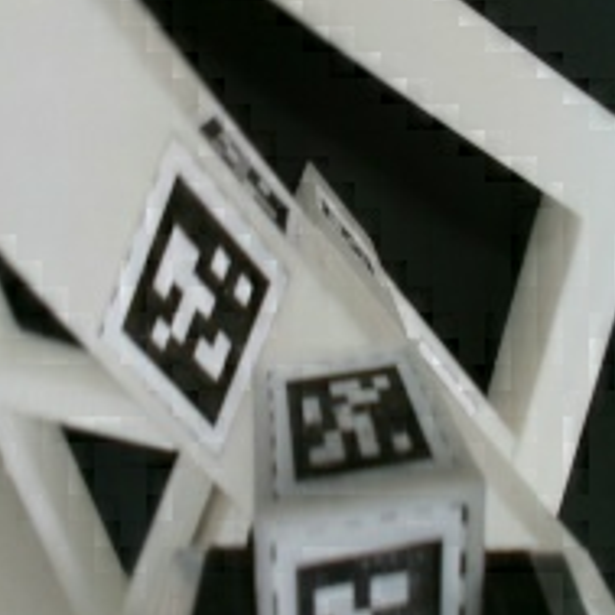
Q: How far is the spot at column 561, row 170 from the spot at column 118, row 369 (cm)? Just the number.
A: 13.7
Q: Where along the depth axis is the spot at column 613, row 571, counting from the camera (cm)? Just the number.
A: 22.0
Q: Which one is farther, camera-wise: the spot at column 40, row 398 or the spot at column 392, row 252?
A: spot at column 392, row 252
